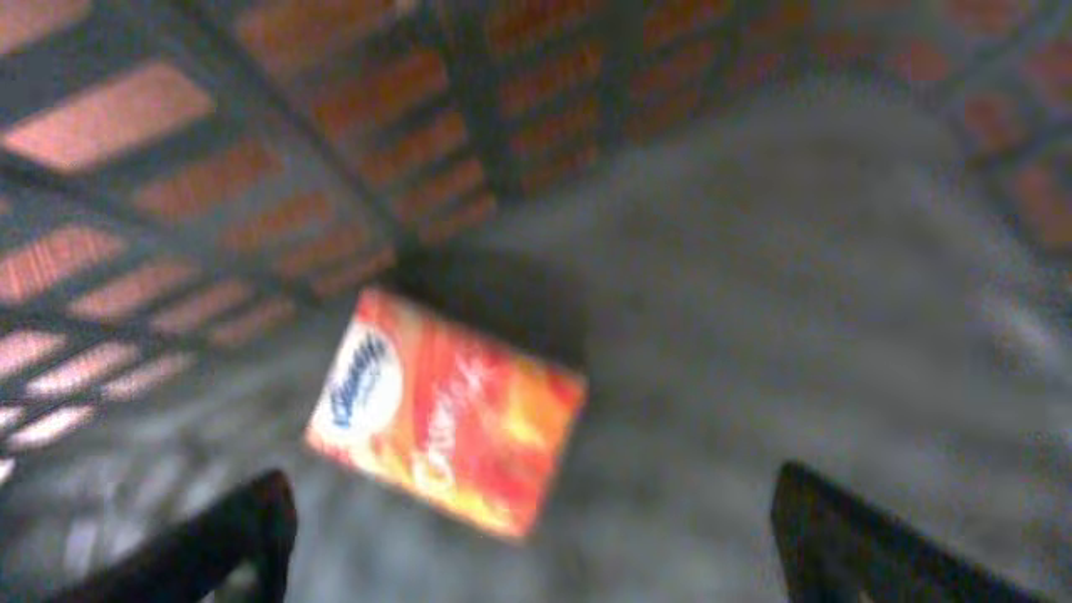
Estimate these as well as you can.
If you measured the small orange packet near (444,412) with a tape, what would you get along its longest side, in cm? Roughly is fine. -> 7 centimeters
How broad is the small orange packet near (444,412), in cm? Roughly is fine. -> 5 centimeters
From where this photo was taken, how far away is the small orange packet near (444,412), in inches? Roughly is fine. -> 6 inches
